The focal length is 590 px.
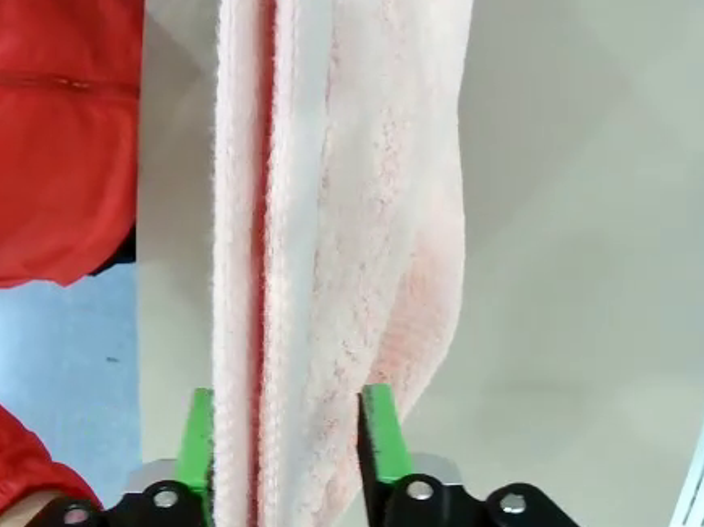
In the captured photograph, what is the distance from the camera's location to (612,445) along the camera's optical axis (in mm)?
514

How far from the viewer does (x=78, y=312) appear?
5.598ft

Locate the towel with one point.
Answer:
(330, 109)

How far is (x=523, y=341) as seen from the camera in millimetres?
521

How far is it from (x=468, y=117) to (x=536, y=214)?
103mm

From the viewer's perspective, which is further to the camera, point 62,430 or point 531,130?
point 62,430

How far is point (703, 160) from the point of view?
454mm

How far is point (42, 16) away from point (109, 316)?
140.3 cm

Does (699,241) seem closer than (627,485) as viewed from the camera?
Yes

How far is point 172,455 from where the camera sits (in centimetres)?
63.6

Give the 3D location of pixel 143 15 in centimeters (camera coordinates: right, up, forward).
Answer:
(-21.9, 26.7, 56.3)

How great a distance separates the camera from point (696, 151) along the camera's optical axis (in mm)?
454

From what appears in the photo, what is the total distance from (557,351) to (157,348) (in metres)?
0.413

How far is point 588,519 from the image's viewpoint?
53.0 centimetres

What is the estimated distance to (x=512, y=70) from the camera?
484mm

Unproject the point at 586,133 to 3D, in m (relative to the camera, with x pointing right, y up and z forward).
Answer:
(0.206, 0.112, 0.477)

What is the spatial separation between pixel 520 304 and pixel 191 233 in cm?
32.9

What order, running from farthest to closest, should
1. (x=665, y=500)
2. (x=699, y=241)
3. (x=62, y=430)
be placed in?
(x=62, y=430), (x=665, y=500), (x=699, y=241)
